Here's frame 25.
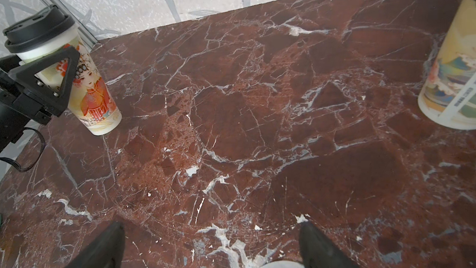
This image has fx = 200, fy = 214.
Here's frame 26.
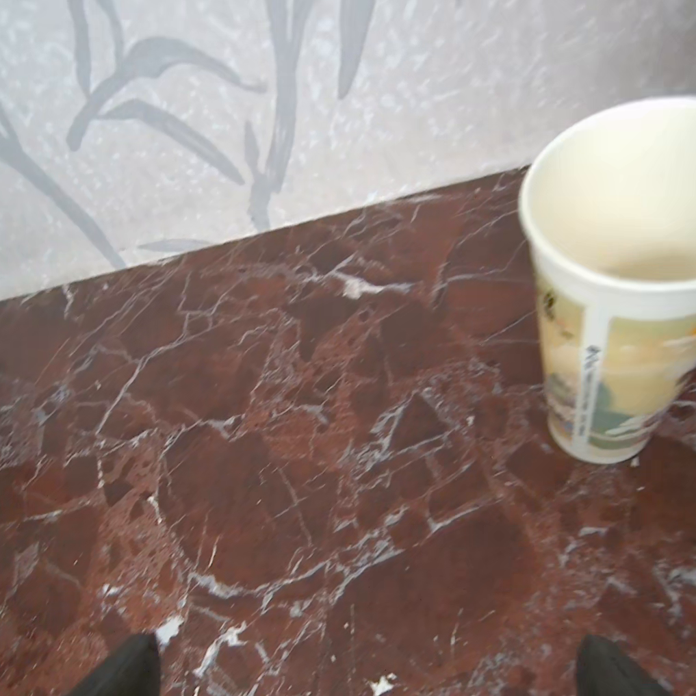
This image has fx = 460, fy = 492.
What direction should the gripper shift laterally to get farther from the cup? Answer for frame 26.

left

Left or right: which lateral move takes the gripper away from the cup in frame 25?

right

